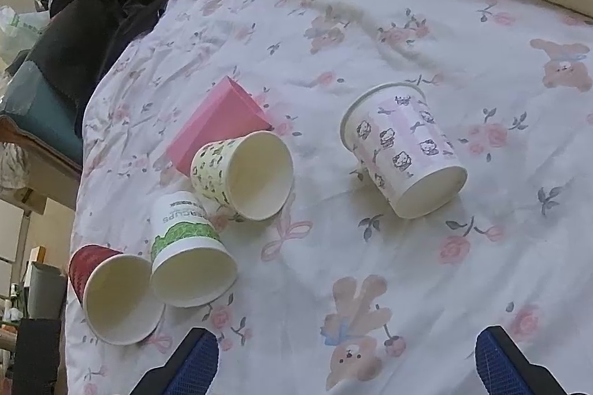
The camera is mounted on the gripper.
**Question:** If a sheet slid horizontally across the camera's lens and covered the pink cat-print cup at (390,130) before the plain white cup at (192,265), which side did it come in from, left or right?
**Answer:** right

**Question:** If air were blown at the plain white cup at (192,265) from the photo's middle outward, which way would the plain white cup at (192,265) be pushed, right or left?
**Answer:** left

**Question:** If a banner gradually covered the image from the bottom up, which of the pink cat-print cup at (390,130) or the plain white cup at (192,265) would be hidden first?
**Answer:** the plain white cup

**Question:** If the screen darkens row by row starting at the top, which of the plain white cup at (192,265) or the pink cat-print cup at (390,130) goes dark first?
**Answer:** the pink cat-print cup

